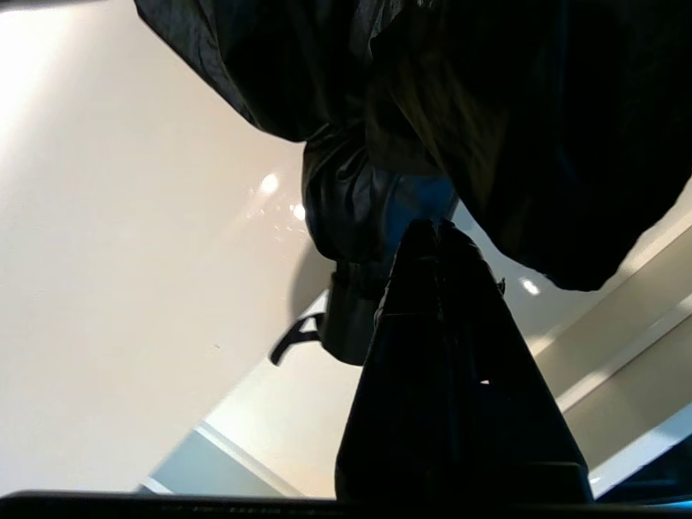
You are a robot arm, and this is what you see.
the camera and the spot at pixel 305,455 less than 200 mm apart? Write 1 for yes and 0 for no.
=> 0
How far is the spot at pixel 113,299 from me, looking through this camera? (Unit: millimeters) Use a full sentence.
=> In this image, the depth of the spot at pixel 113,299 is roughly 282 mm.
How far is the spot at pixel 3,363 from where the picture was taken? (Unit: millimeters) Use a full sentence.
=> The spot at pixel 3,363 lies at roughly 313 mm from the camera.
